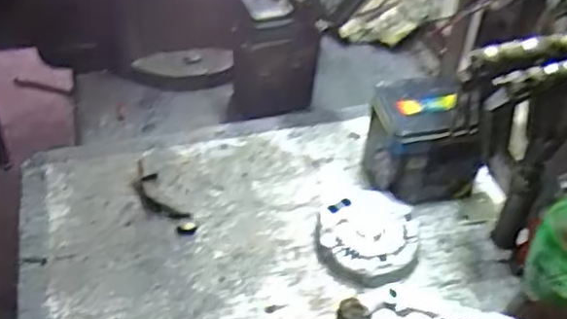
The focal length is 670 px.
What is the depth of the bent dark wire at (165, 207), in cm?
79.9
